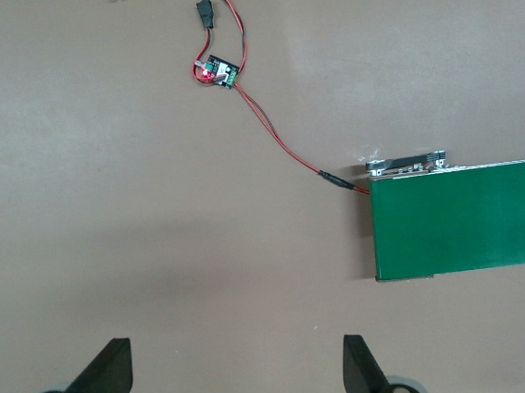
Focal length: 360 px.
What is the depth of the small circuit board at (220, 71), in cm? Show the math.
Physical span ≈ 5.3 cm
Endpoints: (203, 64), (236, 79)
Span in pixels = √((236 - 203)² + (79 - 64)²) = 36 px
Depth = focal length × physical span / span in pixels = 360 × 5.3 / 36 = 53.0 cm
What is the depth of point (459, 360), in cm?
62.1
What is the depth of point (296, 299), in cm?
61.2
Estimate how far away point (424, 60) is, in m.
0.538
